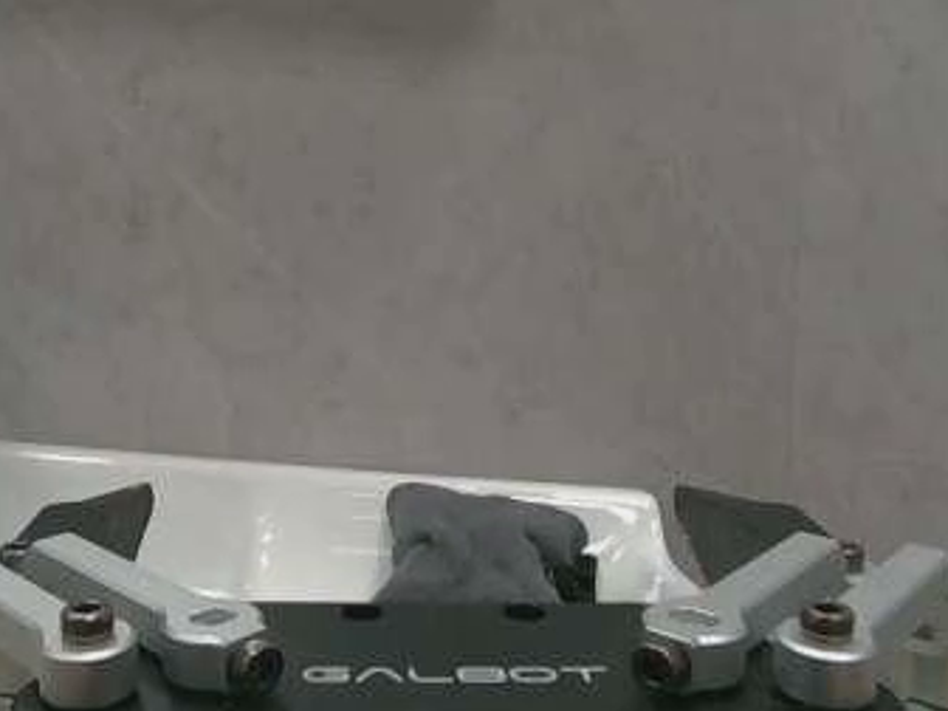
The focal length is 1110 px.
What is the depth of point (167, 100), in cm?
64.1
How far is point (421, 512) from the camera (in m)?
0.561
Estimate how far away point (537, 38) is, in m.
0.642
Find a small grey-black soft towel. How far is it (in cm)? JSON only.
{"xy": [466, 548], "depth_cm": 52.7}
